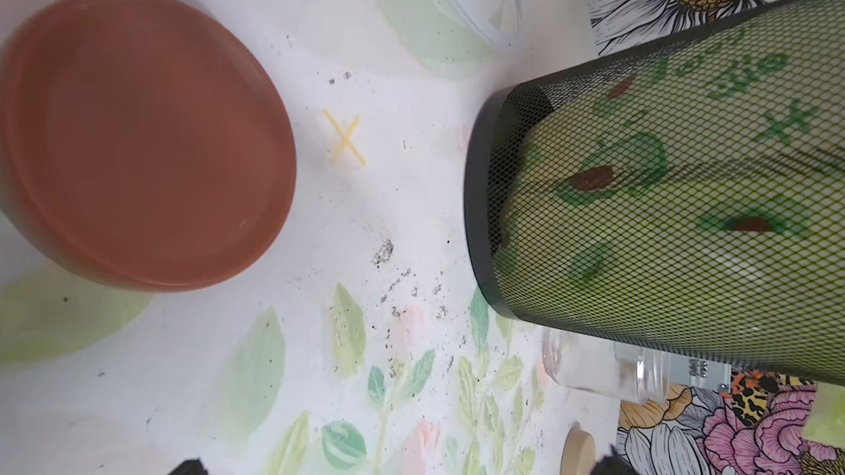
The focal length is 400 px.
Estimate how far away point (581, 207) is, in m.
0.235
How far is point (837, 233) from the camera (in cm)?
16.6
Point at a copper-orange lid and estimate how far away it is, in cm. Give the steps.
Position in the image: (138, 140)
Edge pixels: (38, 249), (237, 39)
Size in pixels = √((237 − 38)² + (249 − 39)²) = 289 px
Actual size ≈ 7.9 cm
Distance = focal length × actual size ÷ size in pixels = 400 × 7.9 ÷ 289 = 10.9 cm
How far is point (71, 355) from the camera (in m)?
0.111
